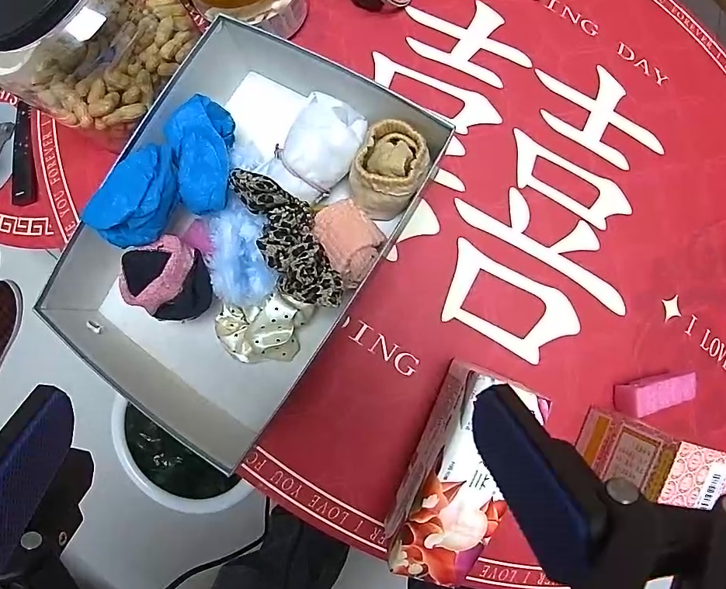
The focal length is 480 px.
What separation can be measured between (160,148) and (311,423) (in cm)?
25.6

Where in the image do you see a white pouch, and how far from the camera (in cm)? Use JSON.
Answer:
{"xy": [323, 136], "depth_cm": 34.8}

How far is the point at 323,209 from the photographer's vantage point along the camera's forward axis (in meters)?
0.361

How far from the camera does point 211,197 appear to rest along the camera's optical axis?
0.324 m

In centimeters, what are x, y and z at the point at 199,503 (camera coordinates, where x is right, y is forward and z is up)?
(-19.6, 54.7, -27.3)

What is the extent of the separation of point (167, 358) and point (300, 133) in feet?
0.754

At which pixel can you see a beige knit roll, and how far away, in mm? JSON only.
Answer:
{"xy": [389, 163], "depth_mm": 327}

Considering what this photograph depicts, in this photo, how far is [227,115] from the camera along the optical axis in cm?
35.2

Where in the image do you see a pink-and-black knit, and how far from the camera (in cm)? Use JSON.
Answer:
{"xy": [164, 275], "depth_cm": 32.5}

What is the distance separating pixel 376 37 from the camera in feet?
1.342

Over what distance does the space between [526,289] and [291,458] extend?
9.78 inches

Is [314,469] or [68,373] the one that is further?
[68,373]

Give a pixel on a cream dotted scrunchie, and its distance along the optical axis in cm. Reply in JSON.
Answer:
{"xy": [261, 330], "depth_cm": 35.6}

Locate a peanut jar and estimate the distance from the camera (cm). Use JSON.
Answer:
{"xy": [74, 35], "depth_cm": 23.7}

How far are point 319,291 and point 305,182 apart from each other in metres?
0.090

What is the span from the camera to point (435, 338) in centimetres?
40.0

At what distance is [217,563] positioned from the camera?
832mm

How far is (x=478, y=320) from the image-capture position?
0.399 metres

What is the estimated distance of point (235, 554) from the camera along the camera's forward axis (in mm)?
831

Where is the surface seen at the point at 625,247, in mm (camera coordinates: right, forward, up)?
(247, 396, 37)

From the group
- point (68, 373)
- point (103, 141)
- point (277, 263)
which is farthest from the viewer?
point (68, 373)

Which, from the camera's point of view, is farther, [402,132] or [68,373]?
[68,373]

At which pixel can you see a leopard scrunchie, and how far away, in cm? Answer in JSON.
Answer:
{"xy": [296, 240], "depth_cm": 33.1}
